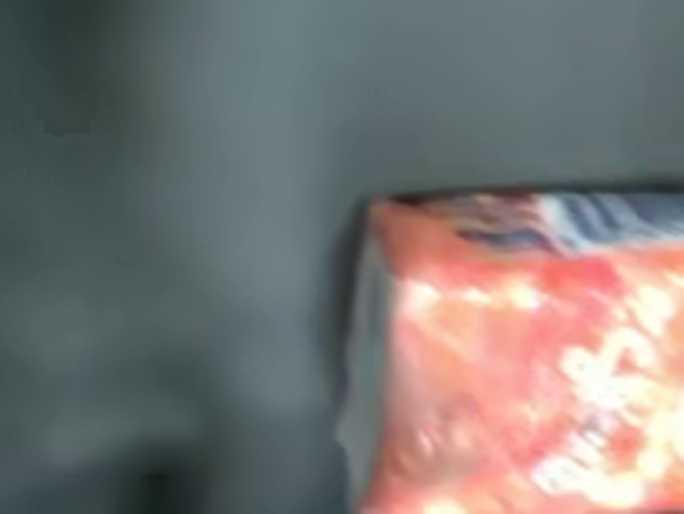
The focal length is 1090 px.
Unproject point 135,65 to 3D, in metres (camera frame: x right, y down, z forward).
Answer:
(-0.028, -0.027, 0.151)

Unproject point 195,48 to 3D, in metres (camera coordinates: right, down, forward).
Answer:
(-0.020, -0.029, 0.152)

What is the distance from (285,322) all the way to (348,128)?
36 mm

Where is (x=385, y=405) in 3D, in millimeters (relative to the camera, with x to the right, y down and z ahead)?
(7, 22, 162)

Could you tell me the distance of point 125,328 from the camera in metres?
0.175

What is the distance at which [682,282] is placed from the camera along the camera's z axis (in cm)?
15.9

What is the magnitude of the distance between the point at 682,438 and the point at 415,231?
0.056m

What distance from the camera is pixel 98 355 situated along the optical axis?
6.93 inches

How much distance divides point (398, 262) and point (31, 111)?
2.15 inches

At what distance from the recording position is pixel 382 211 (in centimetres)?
16.8

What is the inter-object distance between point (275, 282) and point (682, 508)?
8.5 centimetres

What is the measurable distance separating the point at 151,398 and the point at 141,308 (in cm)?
1.8

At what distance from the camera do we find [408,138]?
0.166m

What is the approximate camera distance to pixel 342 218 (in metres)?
0.171

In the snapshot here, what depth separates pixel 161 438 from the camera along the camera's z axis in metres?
0.187

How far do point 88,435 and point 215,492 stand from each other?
2.6 cm

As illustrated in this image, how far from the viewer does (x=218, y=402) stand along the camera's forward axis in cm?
18.6

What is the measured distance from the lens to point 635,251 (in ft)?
0.521
